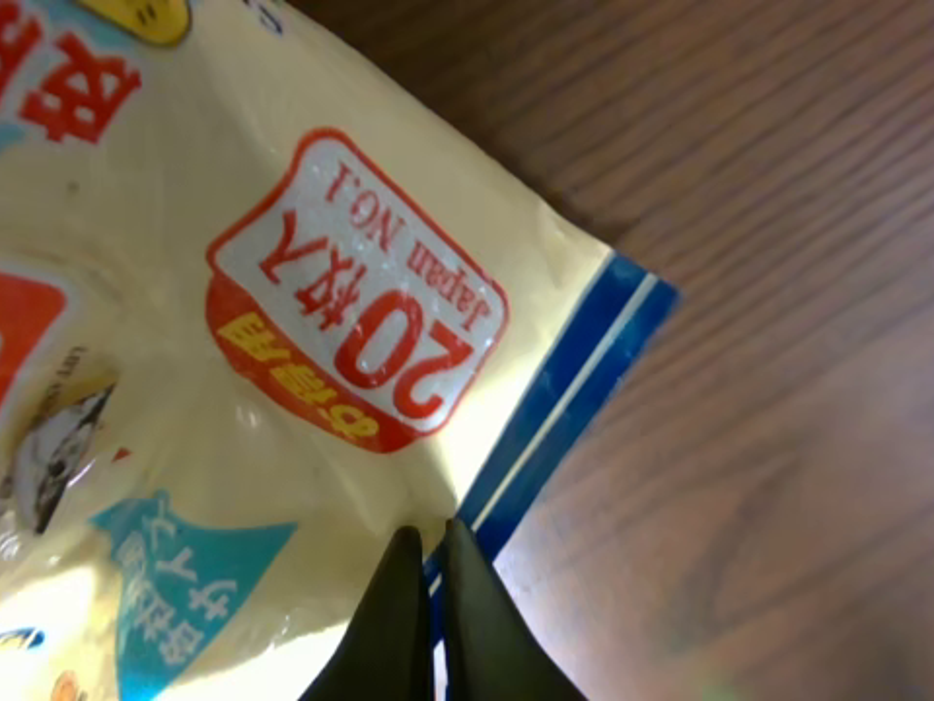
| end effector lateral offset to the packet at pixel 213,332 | Left 33 millimetres. |
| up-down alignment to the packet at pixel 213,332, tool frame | Up 31 millimetres. |
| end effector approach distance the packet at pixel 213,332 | 22 millimetres. |
